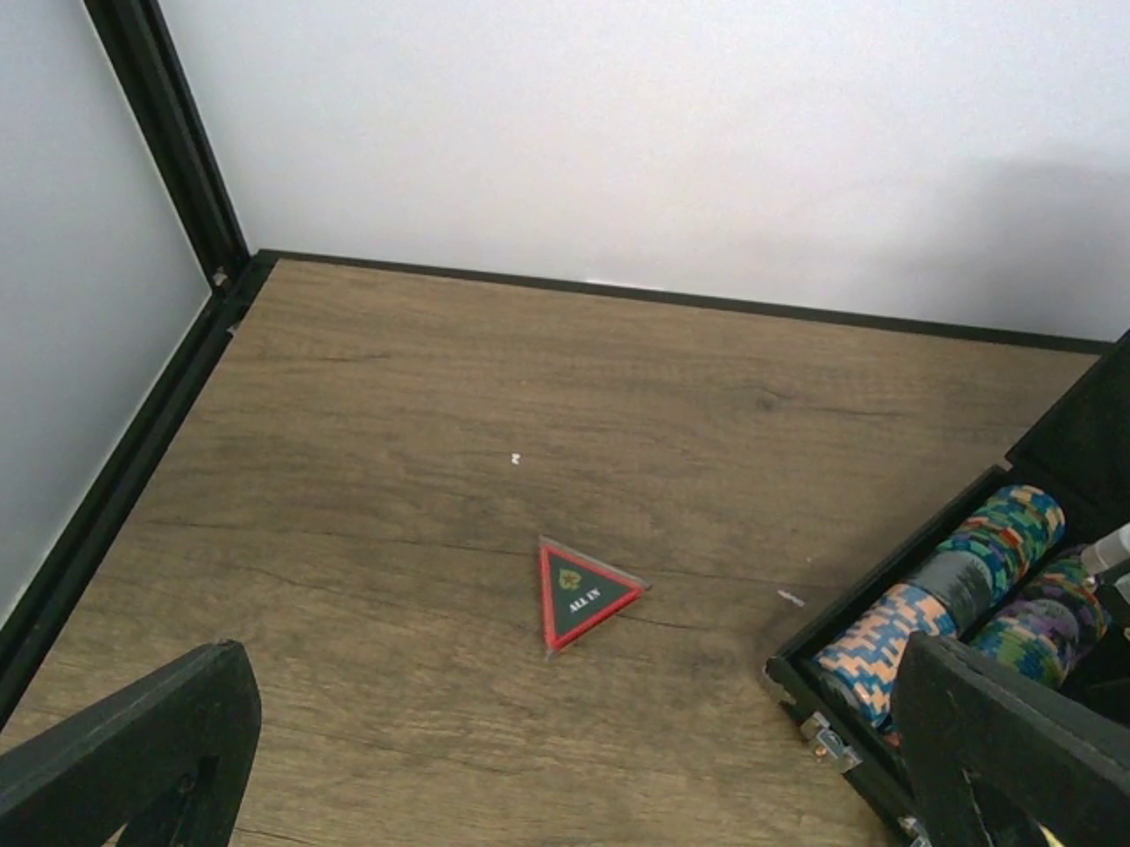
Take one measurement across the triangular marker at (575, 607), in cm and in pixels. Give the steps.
Physical size ≈ 5.6 cm
Endpoints: (556, 652), (596, 560)
Size in the image = √((596 - 556)² + (652 - 560)²) = 100 px
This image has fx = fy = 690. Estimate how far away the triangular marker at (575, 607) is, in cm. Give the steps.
Depth = focal length · physical size / size in the image = 690 · 5.6 / 100 = 38.6 cm
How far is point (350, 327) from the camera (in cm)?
50.1
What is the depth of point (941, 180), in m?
0.47
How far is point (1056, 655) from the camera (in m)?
0.33
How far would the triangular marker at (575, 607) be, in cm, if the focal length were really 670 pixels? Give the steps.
Depth = focal length · physical size / size in the image = 670 · 5.6 / 100 = 37.5 cm
